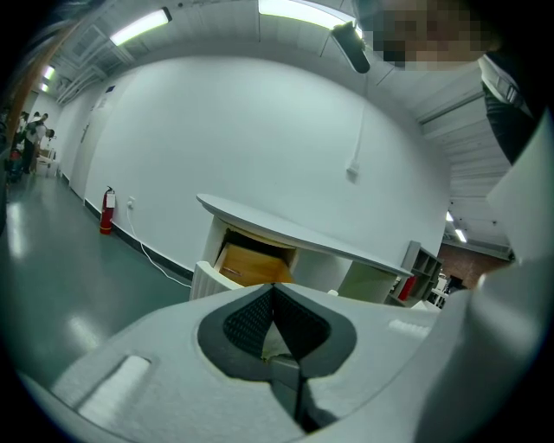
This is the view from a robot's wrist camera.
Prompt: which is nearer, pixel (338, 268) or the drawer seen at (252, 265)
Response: the drawer seen at (252, 265)

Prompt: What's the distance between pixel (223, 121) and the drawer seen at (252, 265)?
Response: roughly 41.7in

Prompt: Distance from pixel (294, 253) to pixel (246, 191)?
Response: roughly 24.4in

